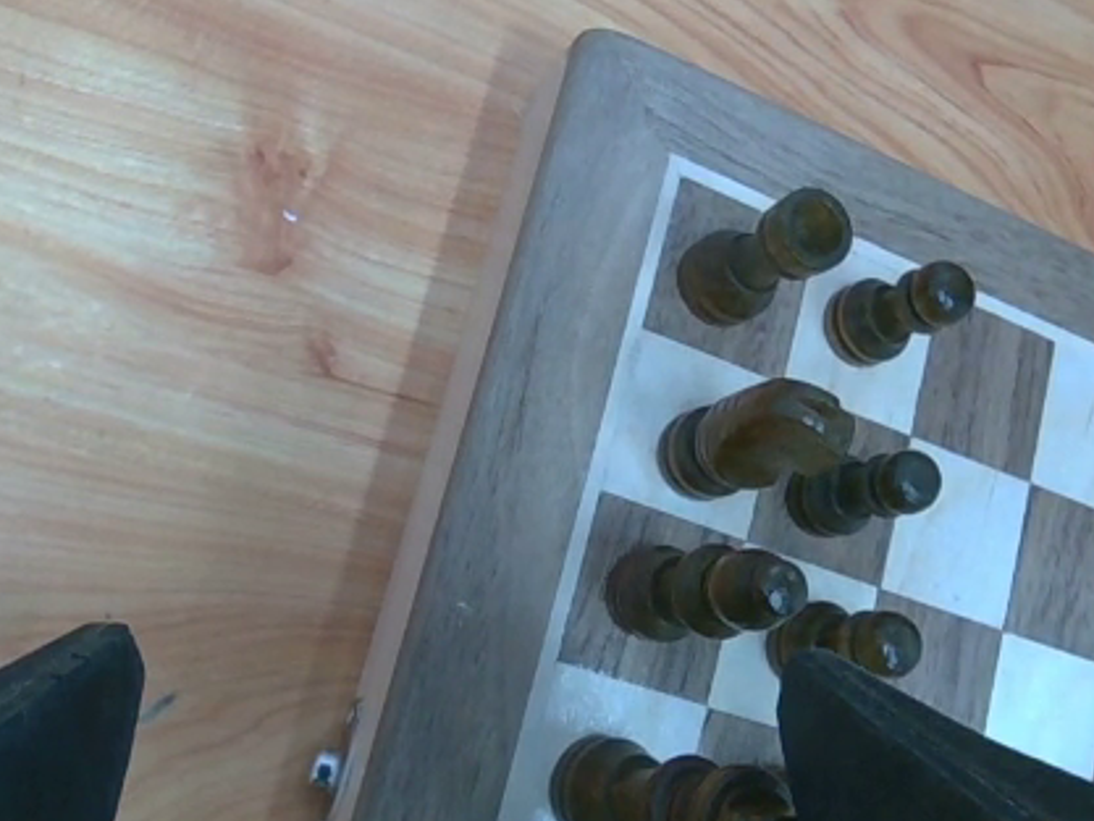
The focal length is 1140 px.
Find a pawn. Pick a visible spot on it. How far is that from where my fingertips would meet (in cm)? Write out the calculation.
Where the fingertips would meet: at (450, 667), depth: about 14.9 cm
Pawn: at (880, 310), depth: about 20.1 cm
Ahead = object depth - fingertip depth = 20.1 - 14.9 = 5.2 cm
Right of the fingertips: about 7.6 cm
Down from the fingertips: about -5.7 cm
Distance = sqrt(ahead^2 + right^2 + down^2) = sqrt(5.2^2 + 7.6^2 + (-5.7)^2) = 10.8 cm
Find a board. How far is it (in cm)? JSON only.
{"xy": [1034, 397], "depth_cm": 22.6}
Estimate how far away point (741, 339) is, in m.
0.207
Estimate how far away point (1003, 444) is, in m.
0.223
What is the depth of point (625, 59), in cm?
20.5
